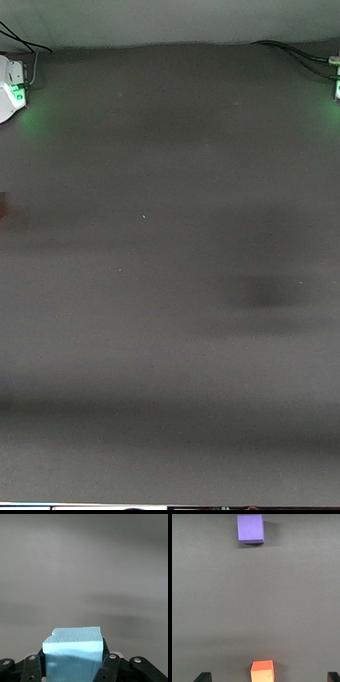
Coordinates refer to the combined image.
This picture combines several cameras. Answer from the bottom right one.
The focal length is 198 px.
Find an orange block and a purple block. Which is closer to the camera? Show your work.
Orange block: at (262, 675), depth ≈ 55.9 cm
Purple block: at (250, 527), depth ≈ 49.3 cm
Depths: 49.3 < 55.9
Closer to the camera: purple block
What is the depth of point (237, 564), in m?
0.565
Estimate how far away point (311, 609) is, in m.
0.587
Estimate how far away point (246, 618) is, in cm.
59.2
